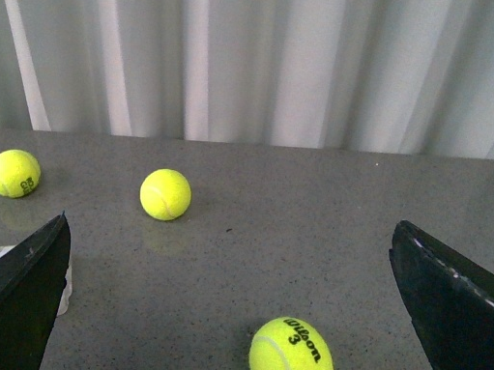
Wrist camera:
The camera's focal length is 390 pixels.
> Q: how far are the fingertips from the tennis ball at (x=287, y=345)? (Unit: mm)
The tennis ball at (x=287, y=345) is located 254 millimeters from the end effector's fingertips.
